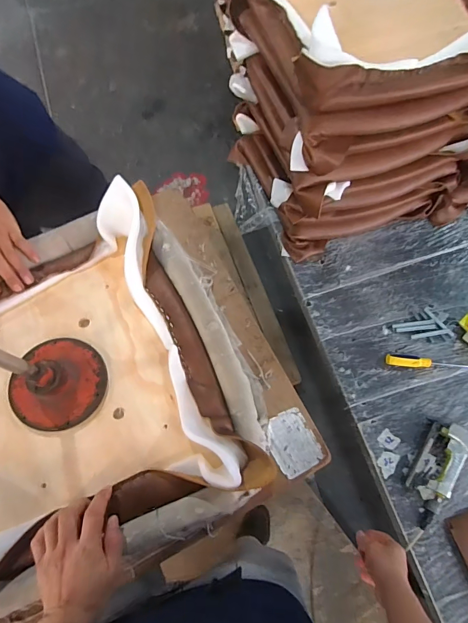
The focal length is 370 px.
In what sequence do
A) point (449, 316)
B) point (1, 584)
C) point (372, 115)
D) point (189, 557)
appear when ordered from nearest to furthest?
point (1, 584)
point (372, 115)
point (449, 316)
point (189, 557)

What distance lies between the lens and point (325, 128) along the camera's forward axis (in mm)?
762

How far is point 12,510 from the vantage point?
542 millimetres

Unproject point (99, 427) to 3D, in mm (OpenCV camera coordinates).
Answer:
(-205, 184, 577)

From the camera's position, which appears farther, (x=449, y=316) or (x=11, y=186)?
(x=449, y=316)

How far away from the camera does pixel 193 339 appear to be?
0.62 metres

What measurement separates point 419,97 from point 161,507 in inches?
34.71

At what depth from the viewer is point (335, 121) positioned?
75.7 cm

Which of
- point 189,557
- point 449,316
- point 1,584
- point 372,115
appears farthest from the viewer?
point 189,557

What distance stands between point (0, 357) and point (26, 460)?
0.614 feet

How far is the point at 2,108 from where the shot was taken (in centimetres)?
78.2

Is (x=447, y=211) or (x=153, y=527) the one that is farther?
(x=447, y=211)

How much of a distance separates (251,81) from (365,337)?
28.32 inches

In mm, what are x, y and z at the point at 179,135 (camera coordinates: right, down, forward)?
(-305, -1012, 2322)

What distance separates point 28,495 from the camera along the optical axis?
0.55m

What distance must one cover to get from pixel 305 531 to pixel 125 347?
987mm

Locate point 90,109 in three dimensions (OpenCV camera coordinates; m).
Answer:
(-0.825, -1.157, 2.366)

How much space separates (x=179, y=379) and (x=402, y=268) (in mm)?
761

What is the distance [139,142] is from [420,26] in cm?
183.7

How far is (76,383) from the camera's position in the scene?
23.09 inches

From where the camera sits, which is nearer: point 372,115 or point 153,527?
point 153,527

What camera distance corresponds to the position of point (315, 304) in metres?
1.02

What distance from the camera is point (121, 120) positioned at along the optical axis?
2348 millimetres
